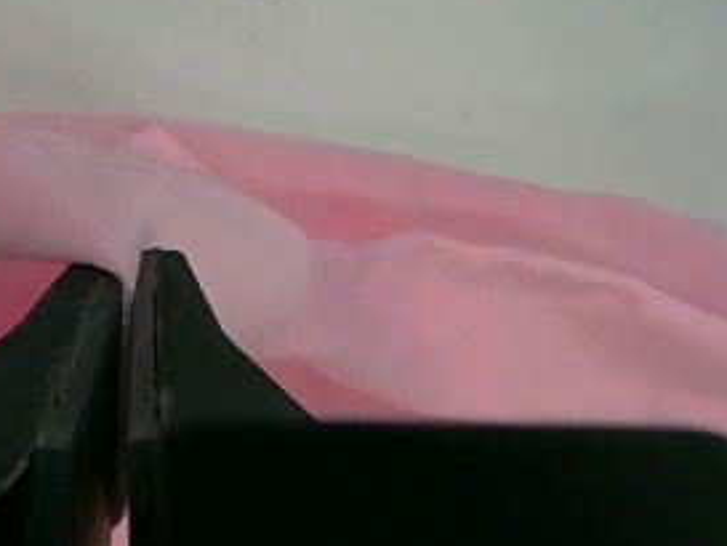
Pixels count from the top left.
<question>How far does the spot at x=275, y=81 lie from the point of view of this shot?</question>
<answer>The camera is 0.40 m from the spot at x=275, y=81.</answer>
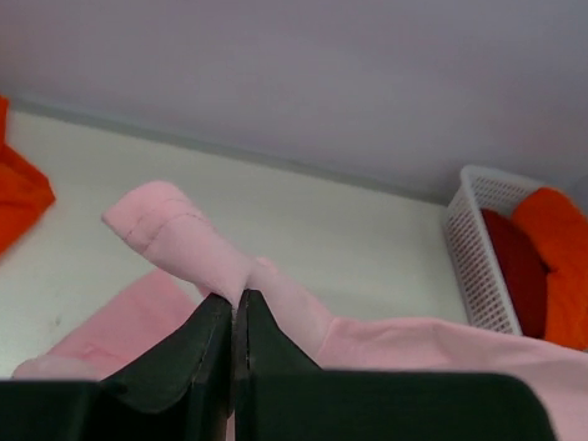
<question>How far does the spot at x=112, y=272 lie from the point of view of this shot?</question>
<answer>The camera is 0.56 m from the spot at x=112, y=272.</answer>
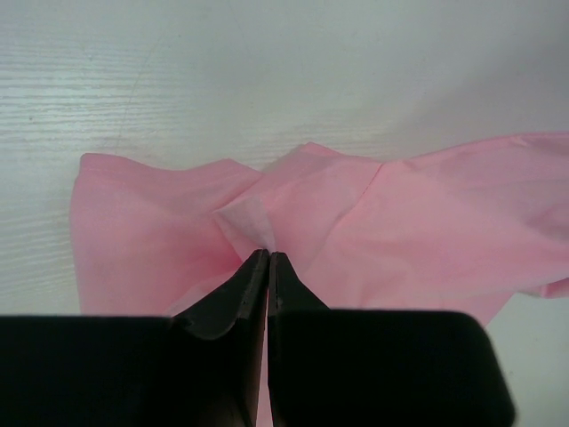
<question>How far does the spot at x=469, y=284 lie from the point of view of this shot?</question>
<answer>The camera is 0.26 m from the spot at x=469, y=284.</answer>
